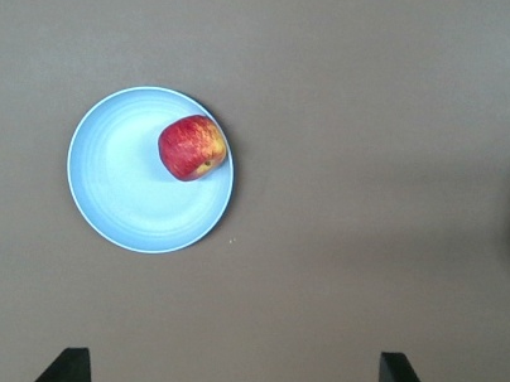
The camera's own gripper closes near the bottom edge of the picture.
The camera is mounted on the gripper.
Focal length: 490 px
Lateral offset direction of the apple @ (x=192, y=149) relative to the TCP: left or right? Tell me briefly. Should be left.
How far must you still advance to be level with the apple @ (x=192, y=149)? Tell me briefly. Approx. 0.368 metres.
Looking at the wrist feed, should the fingers be moved up or down to point at the apple @ (x=192, y=149)? Tell me briefly. Up.
